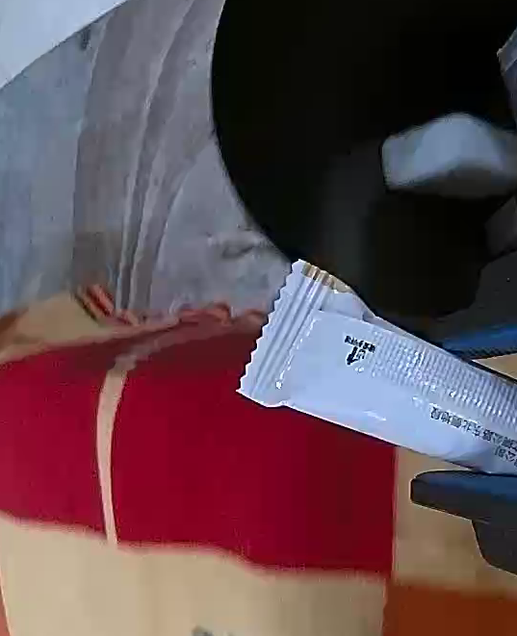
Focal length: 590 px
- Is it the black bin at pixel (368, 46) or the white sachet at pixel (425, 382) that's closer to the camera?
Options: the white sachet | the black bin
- the white sachet
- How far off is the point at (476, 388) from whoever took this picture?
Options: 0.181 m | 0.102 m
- 0.102 m
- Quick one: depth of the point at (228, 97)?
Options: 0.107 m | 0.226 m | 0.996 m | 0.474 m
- 0.226 m
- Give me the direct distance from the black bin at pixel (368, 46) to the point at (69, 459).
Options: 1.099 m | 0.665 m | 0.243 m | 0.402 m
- 0.243 m
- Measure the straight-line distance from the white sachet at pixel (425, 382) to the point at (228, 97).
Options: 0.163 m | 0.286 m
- 0.163 m
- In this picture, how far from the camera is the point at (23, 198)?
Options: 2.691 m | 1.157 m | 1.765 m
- 1.157 m
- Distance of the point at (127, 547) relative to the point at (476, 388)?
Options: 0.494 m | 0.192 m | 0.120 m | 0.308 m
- 0.192 m
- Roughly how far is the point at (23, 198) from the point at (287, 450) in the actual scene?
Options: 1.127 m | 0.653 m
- 1.127 m
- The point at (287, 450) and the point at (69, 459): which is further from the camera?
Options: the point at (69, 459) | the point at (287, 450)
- the point at (69, 459)
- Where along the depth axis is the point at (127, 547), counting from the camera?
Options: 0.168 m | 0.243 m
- 0.243 m
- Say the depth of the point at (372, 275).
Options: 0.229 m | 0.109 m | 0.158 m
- 0.229 m
